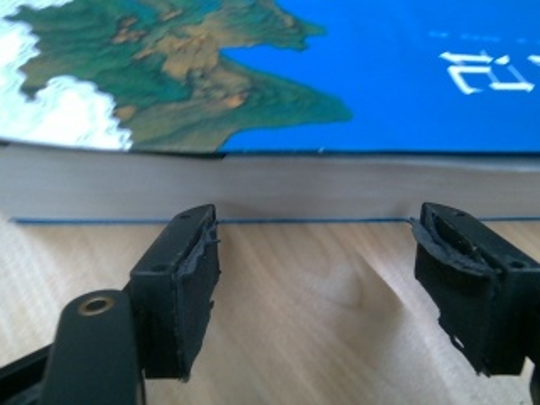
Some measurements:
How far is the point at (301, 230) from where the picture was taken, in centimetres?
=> 11.8 centimetres
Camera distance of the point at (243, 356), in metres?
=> 0.098 metres
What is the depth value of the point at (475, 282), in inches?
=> 2.7 inches
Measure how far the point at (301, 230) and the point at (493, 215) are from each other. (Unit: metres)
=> 0.060 metres
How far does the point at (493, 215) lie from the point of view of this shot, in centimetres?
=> 11.0 centimetres
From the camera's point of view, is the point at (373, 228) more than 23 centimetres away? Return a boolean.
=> false
